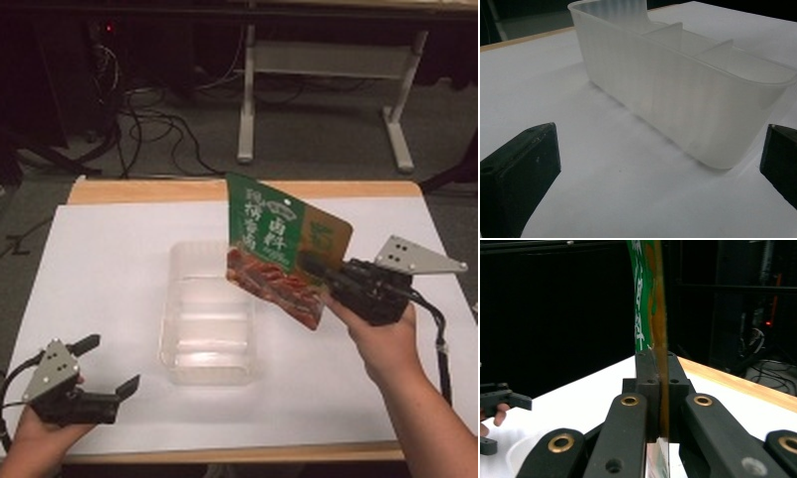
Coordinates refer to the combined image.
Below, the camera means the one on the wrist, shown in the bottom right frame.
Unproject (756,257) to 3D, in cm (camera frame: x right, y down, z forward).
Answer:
(88.6, -76.7, 162.9)

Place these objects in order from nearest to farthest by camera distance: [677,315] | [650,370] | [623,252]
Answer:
[650,370], [623,252], [677,315]

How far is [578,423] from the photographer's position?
1.447 feet

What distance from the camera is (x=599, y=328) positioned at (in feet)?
4.216

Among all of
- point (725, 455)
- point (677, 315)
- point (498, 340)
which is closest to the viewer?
point (725, 455)

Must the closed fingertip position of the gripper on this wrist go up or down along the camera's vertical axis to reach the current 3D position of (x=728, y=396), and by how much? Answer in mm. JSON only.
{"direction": "down", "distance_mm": 70}

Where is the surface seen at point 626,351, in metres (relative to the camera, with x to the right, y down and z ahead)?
(-0.084, -0.050, 1.446)

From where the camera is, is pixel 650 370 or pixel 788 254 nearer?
pixel 650 370

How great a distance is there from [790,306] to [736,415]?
151.4 centimetres

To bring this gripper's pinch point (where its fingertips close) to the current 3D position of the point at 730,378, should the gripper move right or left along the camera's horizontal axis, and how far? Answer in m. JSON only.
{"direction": "right", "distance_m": 0.224}

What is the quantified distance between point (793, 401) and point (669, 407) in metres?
0.472

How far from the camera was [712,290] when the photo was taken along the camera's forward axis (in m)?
1.206

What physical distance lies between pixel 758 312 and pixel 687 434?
1.946 m

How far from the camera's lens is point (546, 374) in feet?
3.876

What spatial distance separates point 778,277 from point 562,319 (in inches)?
63.39

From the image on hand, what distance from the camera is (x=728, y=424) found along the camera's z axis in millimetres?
61

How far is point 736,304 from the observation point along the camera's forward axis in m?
1.430

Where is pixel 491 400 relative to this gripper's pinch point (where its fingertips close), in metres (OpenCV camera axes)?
(-0.248, 0.059, 0.232)

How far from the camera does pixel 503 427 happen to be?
451mm

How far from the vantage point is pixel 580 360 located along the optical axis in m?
1.272

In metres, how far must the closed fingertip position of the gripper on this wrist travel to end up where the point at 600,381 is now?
0.486

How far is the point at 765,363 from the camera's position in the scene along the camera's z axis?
1801mm

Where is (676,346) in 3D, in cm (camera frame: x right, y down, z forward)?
(28.2, -9.2, 160.2)

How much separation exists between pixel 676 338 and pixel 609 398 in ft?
3.782

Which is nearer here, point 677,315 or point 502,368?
point 502,368

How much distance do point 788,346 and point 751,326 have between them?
301 mm

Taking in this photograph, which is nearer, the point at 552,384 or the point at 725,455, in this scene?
the point at 725,455
